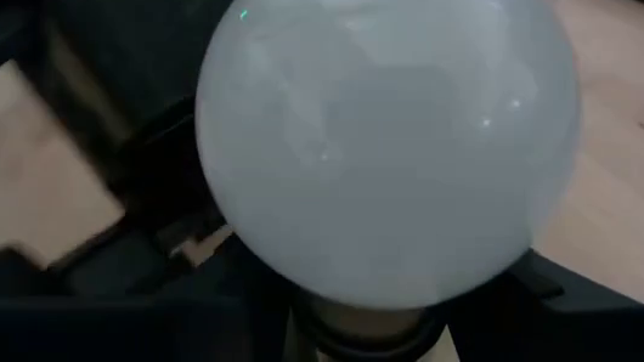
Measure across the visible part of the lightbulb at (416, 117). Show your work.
Real span: about 6.3 cm
Edges: (196, 117), (580, 117)
Span in pixels = 580 - 196 = 384 px
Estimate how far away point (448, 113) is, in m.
0.056
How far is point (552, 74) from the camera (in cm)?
6.1
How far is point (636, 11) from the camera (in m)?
0.373
